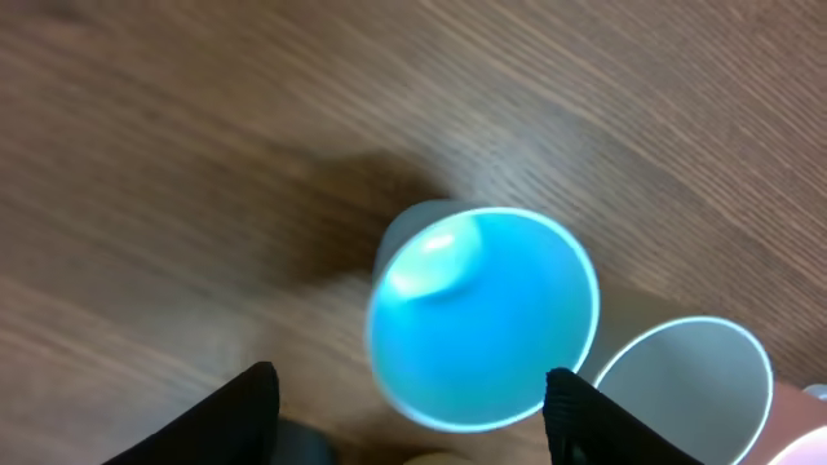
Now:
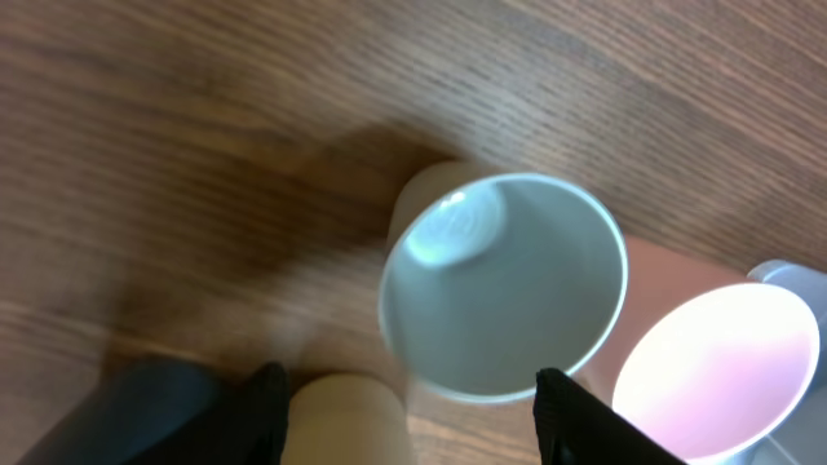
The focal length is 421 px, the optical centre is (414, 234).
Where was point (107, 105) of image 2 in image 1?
[308, 194]
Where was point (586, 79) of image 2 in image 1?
[691, 220]
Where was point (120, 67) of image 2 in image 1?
[328, 165]
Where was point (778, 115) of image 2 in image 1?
out of view
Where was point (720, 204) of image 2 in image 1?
[781, 332]
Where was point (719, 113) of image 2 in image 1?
[787, 258]
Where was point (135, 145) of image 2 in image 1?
[321, 229]
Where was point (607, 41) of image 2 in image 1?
[711, 194]
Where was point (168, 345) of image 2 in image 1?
[296, 410]
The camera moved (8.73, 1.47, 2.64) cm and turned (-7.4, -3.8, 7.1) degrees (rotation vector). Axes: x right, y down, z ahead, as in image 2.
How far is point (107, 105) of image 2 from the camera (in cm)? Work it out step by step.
Same point in image 1: (308, 194)
Lens distortion: small
Without the rotation = (308, 194) rotated by (7.4, 3.8, -7.1) degrees = (328, 151)
Parallax in x = 328 - 107 = 221 px
Pixels from centre = 328 - 414 = -86 px
Depth = (focal length * move right - pixels from centre * move ahead) / parallax = (421 * 8.73 - (-86) * 2.64) / 221 = (3675.33 - (-227.04)) / 221 = 3902.37 / 221 = 17.7 cm
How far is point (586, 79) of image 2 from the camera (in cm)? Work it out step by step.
Same point in image 1: (691, 220)
Lens distortion: small
Without the rotation = (691, 220) rotated by (7.4, 3.8, -7.1) degrees = (731, 125)
Parallax in x = 731 - 586 = 145 px
Pixels from centre = 731 - 414 = 317 px
Depth = (focal length * move right - pixels from centre * move ahead) / parallax = (421 * 8.73 - 317 * 2.64) / 145 = (3675.33 - 836.88) / 145 = 2838.45 / 145 = 19.6 cm
